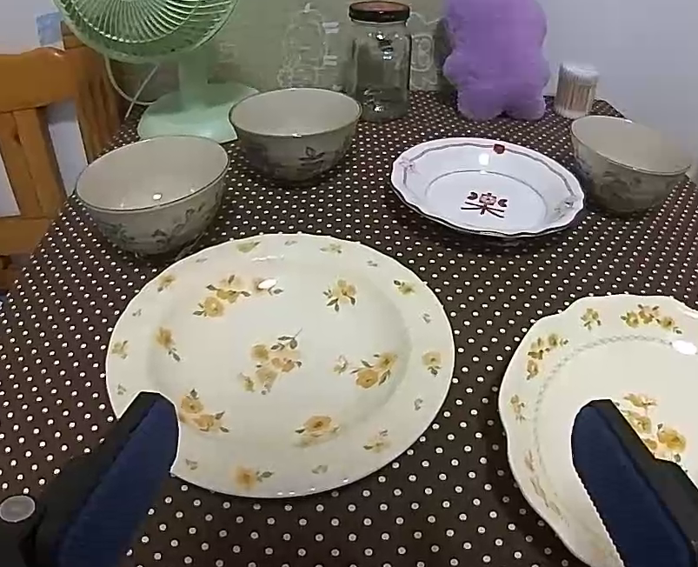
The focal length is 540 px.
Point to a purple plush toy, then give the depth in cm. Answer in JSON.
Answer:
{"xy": [495, 40], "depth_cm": 58.9}

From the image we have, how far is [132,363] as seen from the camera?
291mm

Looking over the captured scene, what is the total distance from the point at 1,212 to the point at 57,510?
0.929 m

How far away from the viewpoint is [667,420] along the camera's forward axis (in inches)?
11.16

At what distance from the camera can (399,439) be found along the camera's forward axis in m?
0.257

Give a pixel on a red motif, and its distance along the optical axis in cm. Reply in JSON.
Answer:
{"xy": [487, 188], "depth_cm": 49.3}

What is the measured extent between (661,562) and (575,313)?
0.274 meters

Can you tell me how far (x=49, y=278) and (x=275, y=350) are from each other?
218 millimetres

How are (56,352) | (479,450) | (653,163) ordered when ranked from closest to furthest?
(479,450) < (56,352) < (653,163)

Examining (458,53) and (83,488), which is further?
(458,53)

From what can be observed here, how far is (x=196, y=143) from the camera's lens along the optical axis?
43.3 cm

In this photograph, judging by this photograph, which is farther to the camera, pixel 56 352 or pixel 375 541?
pixel 56 352

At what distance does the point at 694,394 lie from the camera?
294 mm

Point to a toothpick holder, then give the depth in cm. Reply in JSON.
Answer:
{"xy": [578, 88], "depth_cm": 62.7}

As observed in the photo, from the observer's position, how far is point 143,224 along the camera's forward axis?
356 millimetres

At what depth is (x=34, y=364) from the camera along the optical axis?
328 millimetres

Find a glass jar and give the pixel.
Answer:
(380, 62)

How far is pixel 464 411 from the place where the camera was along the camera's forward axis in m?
0.308

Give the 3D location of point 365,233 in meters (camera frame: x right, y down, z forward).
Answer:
(0.014, -0.042, 0.447)

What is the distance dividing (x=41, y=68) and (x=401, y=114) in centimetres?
51.4

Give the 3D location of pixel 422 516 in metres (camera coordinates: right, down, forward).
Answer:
(0.037, 0.121, 0.256)
